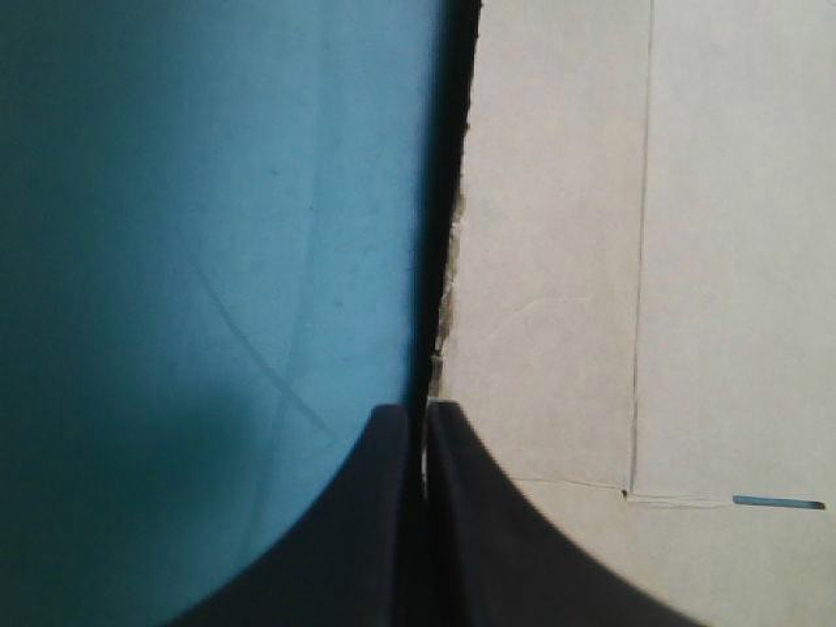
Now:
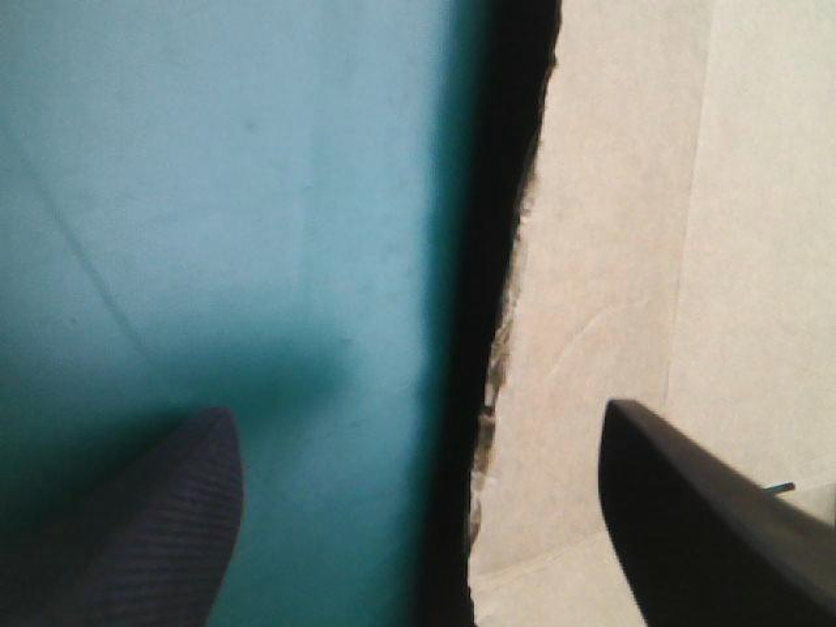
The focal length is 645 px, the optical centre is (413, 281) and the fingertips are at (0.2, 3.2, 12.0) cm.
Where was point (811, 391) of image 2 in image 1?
[833, 415]
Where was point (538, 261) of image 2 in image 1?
[470, 253]
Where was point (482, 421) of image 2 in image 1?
[433, 360]
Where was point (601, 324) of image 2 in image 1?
[541, 308]
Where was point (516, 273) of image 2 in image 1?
[451, 260]
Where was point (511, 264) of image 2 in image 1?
[448, 253]
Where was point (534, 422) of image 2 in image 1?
[479, 368]
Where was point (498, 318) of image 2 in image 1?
[443, 290]
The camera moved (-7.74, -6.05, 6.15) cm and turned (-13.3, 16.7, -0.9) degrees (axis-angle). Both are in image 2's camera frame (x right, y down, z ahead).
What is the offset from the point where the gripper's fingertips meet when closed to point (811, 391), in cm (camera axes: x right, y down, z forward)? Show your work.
Same point in image 1: (833, 415)
Lens distortion: small
With the camera's turn undone = (833, 415) rotated by (13.3, -16.7, 0.9) degrees = (596, 260)
Shift in x = 596 - 811 = -215 px
Pixels from centre = 596 - 413 = 183 px
Depth = (focal length * move right - pixels from centre * move ahead) / shift = (645 * (-7.74) - 183 * 6.15) / (-215) = (-4992.3 - 1125.45) / (-215) = -6117.75 / (-215) = 28.5 cm
Right of the camera ≈ 17.4 cm
Down from the camera ≈ 4.8 cm
Offset = (right, down, depth) - fingertips = (17.4, 4.8, 28.5) - (0.2, 3.2, 12.0) = (17.2, 1.6, 16.5) cm
Between the fingers? no
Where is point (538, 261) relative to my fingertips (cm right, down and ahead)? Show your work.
Same point in image 1: (470, 253)
Lens distortion: small
With the camera's turn undone = (470, 253) rotated by (13.3, -16.7, 0.9) degrees = (279, 95)
Shift in x = 279 - 538 = -259 px
Pixels from centre = 279 - 413 = -134 px
Depth = (focal length * move right - pixels from centre * move ahead) / shift = (645 * (-7.74) - (-134) * 6.15) / (-259) = (-4992.3 - (-824.1)) / (-259) = -4168.2 / (-259) = 16.1 cm
Right of the camera = (x - centre x) * depth / focal length = (538 - 413) * 16.1 / 645 = 3.1 cm
Down from the camera = (y - centre y) * depth / focal length = (261 - 281) * 16.1 / 645 = -0.5 cm
Offset = (right, down, depth) - fingertips = (3.1, -0.5, 16.1) - (0.2, 3.2, 12.0) = (2.9, -3.7, 4.1) cm
Between the fingers? no
